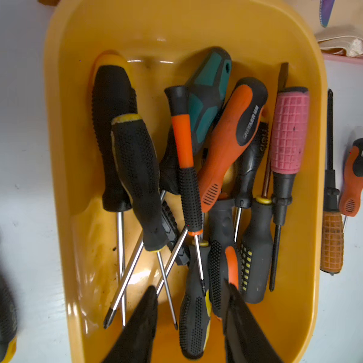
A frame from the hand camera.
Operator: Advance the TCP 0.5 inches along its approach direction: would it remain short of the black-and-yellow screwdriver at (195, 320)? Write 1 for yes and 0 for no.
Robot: 1
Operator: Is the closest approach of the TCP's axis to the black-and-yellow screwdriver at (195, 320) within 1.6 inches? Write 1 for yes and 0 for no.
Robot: 0
